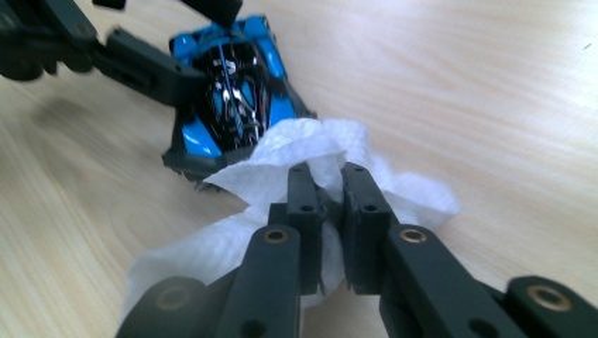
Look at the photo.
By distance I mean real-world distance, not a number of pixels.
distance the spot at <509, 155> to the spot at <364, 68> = 0.098 m
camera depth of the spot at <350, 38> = 0.218 m
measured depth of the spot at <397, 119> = 0.171 m
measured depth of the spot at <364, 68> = 0.198 m
